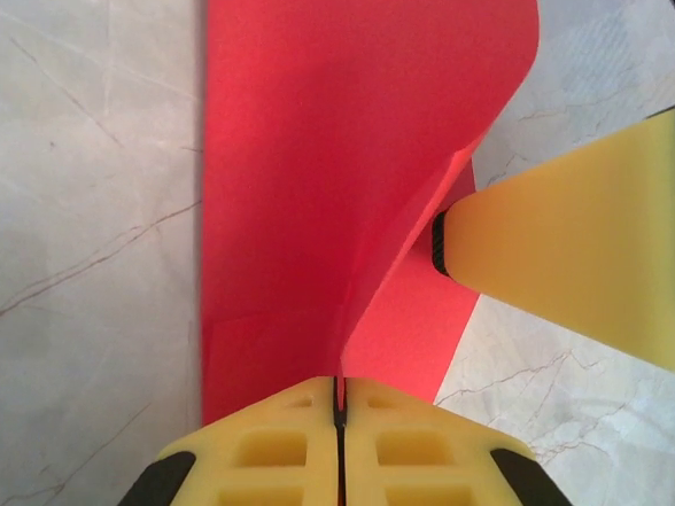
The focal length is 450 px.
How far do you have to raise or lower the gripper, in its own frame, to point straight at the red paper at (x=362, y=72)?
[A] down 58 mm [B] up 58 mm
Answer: B
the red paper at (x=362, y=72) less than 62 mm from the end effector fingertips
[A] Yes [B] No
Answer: B
